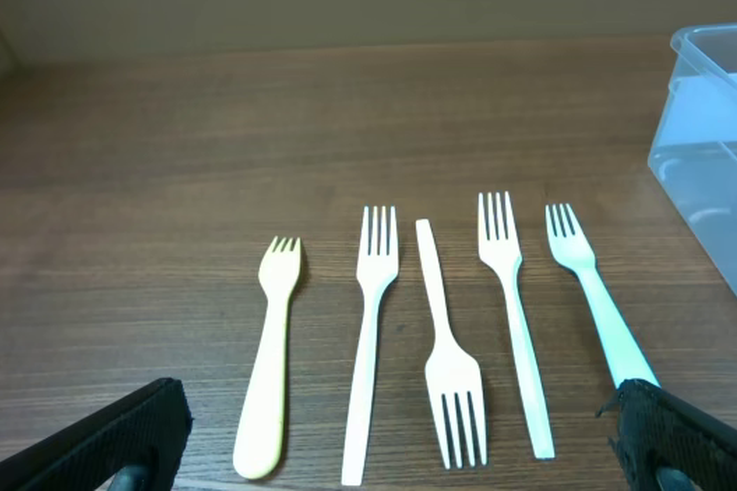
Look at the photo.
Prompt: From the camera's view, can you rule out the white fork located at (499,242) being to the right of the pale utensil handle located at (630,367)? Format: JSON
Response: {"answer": "yes"}

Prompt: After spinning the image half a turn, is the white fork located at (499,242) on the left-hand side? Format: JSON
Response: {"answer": "yes"}

